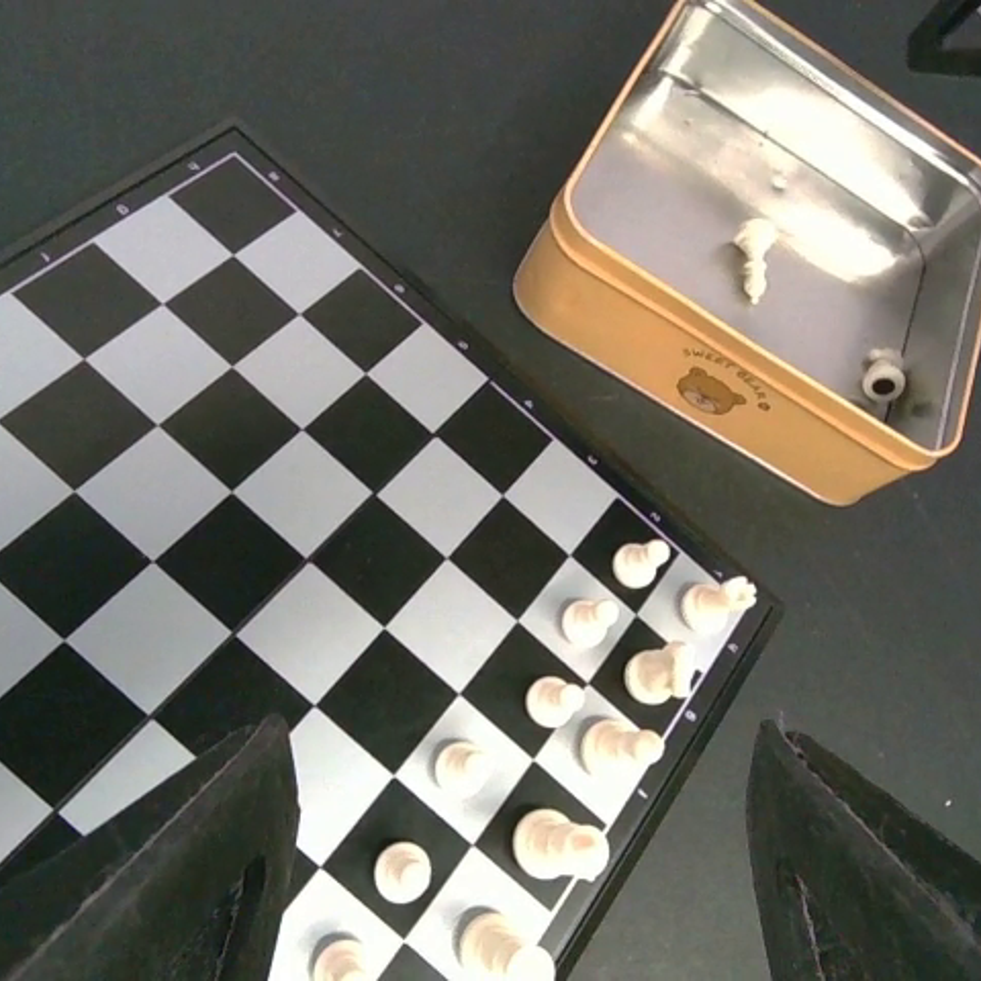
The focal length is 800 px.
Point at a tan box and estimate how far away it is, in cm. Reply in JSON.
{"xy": [736, 123], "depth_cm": 41.4}
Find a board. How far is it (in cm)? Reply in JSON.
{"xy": [201, 481], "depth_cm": 25.0}
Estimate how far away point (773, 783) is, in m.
0.086
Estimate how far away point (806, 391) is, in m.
0.297
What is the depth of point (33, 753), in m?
0.211
